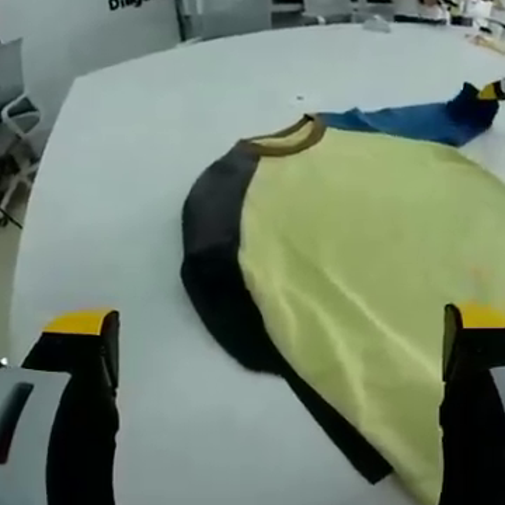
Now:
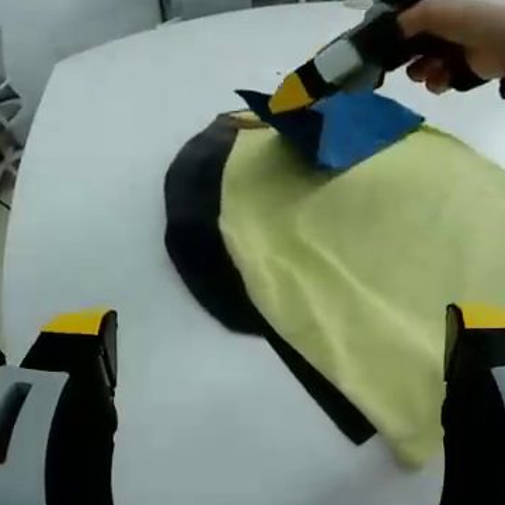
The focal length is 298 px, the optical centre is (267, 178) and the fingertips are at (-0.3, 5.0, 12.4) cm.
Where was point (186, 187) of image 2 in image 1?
[205, 216]
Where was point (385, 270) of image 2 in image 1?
[407, 307]
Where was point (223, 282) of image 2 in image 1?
[241, 318]
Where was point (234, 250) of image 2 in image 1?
[253, 284]
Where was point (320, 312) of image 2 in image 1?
[342, 353]
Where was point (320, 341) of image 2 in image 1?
[341, 383]
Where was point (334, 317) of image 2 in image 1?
[355, 358]
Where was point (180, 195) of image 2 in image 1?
[198, 225]
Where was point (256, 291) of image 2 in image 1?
[275, 328]
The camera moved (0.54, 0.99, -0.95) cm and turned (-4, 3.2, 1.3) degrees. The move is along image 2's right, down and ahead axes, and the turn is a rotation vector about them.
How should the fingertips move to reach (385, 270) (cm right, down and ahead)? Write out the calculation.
Same point in image 1: (407, 307)
Lens distortion: too large to triangulate
Estimated depth ~ 23.3 cm
Right of the camera ~ 10.1 cm
Down from the camera ~ 7.9 cm
From the fingertips = (right, down, depth) - fingertips = (10.1, 7.9, 23.3) - (-0.3, 5.0, 12.4) = (10.4, 2.9, 10.9) cm
Between the fingers? no
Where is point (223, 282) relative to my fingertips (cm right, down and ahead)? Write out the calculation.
Same point in image 1: (241, 318)
Lens distortion: too large to triangulate
Estimated depth ~ 22.4 cm
Right of the camera ~ -3.5 cm
Down from the camera ~ 8.3 cm
From the fingertips = (right, down, depth) - fingertips = (-3.5, 8.3, 22.4) - (-0.3, 5.0, 12.4) = (-3.2, 3.3, 10.0) cm
Between the fingers? no
